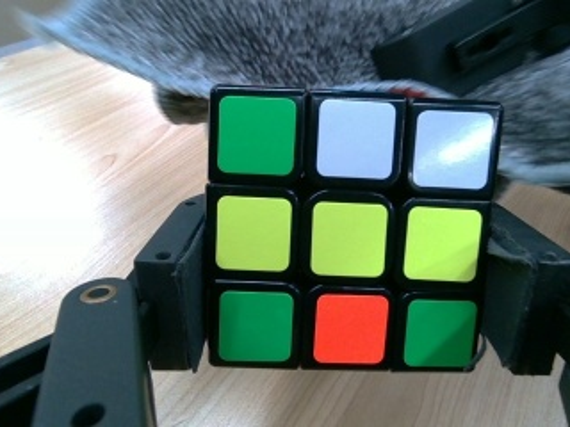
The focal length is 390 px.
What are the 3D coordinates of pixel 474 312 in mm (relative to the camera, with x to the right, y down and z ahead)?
(42, 22, 84)

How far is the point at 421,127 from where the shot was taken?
0.260ft

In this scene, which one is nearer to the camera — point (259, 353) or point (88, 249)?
point (259, 353)

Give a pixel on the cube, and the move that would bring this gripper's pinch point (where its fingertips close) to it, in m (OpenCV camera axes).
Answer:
(355, 241), offset (0.002, 0.004, -0.028)

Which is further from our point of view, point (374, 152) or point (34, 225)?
point (34, 225)

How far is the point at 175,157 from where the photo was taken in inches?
10.37

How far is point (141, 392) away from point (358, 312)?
49 millimetres

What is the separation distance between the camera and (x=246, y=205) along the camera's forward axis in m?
0.08

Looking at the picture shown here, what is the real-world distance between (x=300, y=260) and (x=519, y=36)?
0.278ft

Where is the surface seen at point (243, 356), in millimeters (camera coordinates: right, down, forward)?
(-9, 32, 88)

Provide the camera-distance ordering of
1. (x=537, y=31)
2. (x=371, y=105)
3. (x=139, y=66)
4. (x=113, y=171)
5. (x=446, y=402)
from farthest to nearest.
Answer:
(x=113, y=171) → (x=446, y=402) → (x=139, y=66) → (x=537, y=31) → (x=371, y=105)

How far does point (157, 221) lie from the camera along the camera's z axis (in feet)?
0.71

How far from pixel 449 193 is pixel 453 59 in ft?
0.15

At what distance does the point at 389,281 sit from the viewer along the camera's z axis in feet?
0.28

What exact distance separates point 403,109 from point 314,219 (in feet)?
0.10

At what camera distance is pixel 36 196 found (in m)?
0.24

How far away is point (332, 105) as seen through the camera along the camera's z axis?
0.08 metres

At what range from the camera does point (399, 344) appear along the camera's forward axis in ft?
0.28
